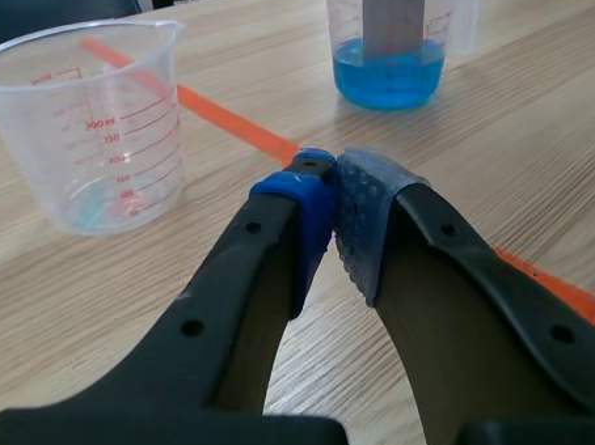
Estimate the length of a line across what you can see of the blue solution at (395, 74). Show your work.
True size ~ 7.3 cm
Edges: (334, 73), (440, 75)
Apparent size = sqrt((440 - 334)**2 + (75 - 73)**2) = 106 px
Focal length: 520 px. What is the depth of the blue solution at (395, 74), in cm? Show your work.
Distance from the camera = focal length * true size / apparent size = 520 * 7.3 / 106 = 35.8 cm
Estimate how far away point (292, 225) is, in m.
0.104
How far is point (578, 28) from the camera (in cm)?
50.6
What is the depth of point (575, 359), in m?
0.066
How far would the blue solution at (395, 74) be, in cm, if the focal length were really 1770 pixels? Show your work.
Distance from the camera = focal length * true size / apparent size = 1770 * 7.3 / 106 = 121.9 cm
